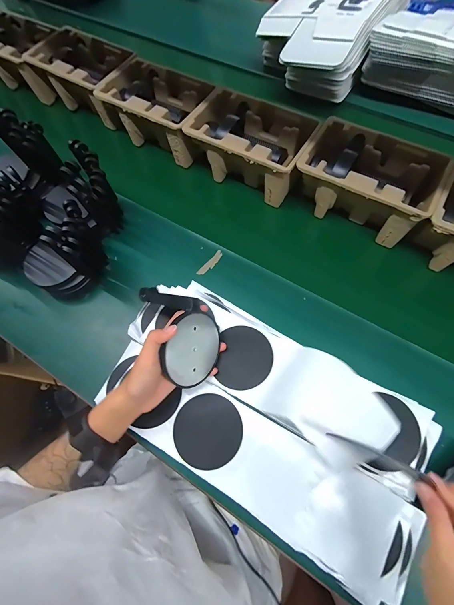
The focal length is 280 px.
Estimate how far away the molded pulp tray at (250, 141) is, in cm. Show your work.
Edge pixels: (183, 125), (295, 175)
Real size ≈ 24.7 cm
Size in pixels = √((295 - 183)² + (175 - 125)²) = 123 px
Distance = focal length · real size / size in pixels = 280 · 24.7 / 123 = 56.2 cm
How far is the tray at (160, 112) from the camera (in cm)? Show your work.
Edge pixels: (97, 111), (198, 150)
Real size ≈ 23.6 cm
Size in pixels = √((198 - 97)² + (150 - 111)²) = 108 px
Distance = focal length · real size / size in pixels = 280 · 23.6 / 108 = 61.2 cm
